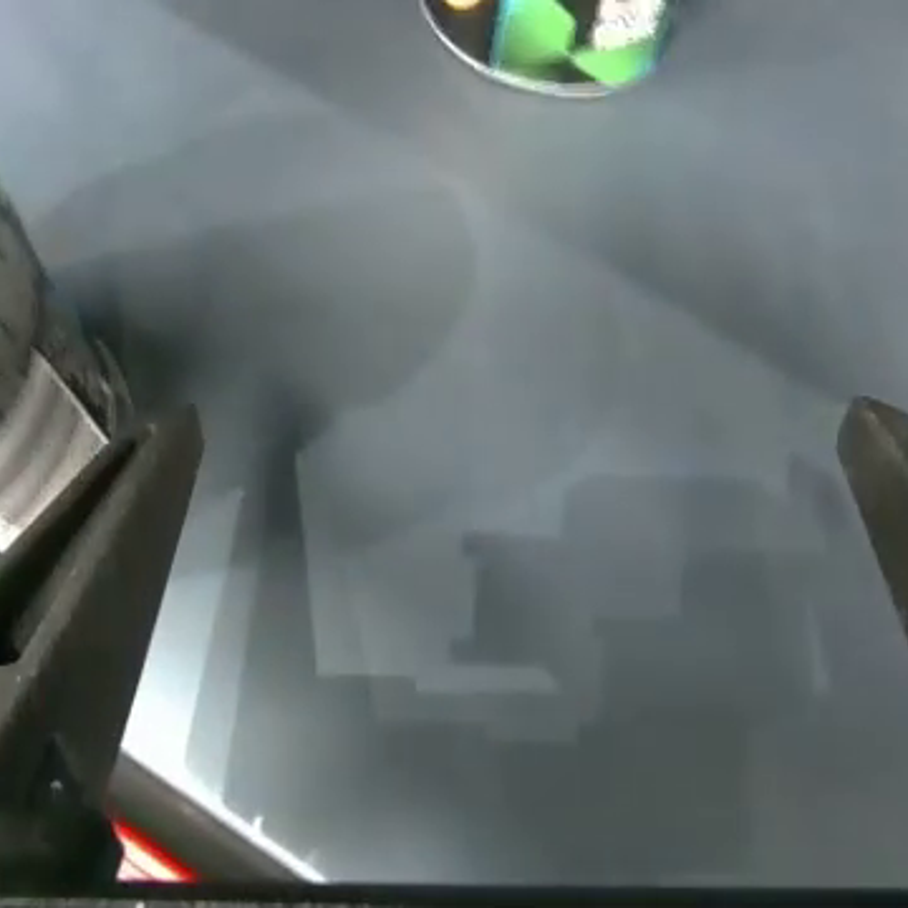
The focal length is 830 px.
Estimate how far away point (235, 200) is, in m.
0.175
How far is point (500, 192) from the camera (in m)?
0.184
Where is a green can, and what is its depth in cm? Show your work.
Location: (573, 49)
Opposite edges: (450, 47), (662, 47)
Span in pixels = 662 - 450 = 212 px
Actual span ≈ 4.9 cm
Depth = focal length * actual span / span in pixels = 830 * 4.9 / 212 = 19.2 cm
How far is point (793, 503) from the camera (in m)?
0.165
